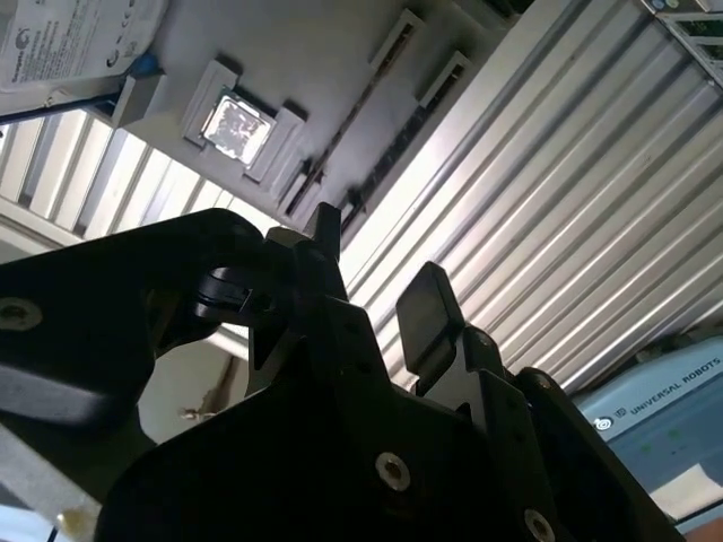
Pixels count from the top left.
Operator: does pixel [472, 28] exceed 50 centimetres in distance from the camera
Reply YES or NO.
Robot: NO
Operator: Find the distance between pixel [41, 42] and the camera. A rough figure will do. Tell me briefly.
Robot: The z-distance from the camera to pixel [41, 42] is 17 centimetres.
Operator: Need the camera-distance difference: pixel [425, 235] minus pixel [327, 290]. A rough figure will do. Tell me briefly.
Robot: In this image, pixel [425, 235] is behind pixel [327, 290] by roughly 23 centimetres.
